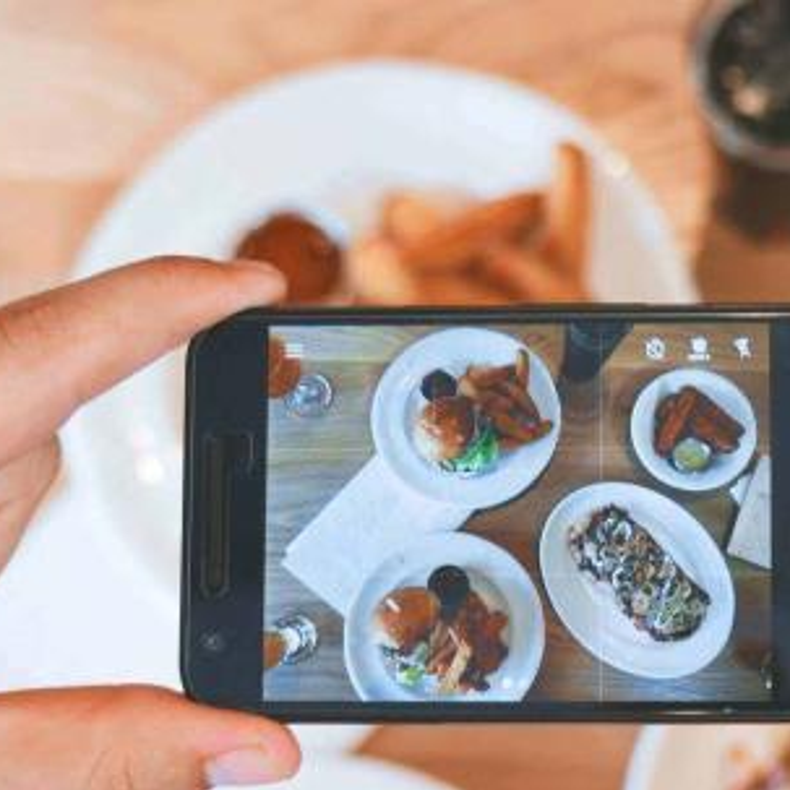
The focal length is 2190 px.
Q: Could you tell me whether the large white plate seen at (342, 186) would fit into a gap 0.1 meters wide? Reply YES or NO.
A: NO
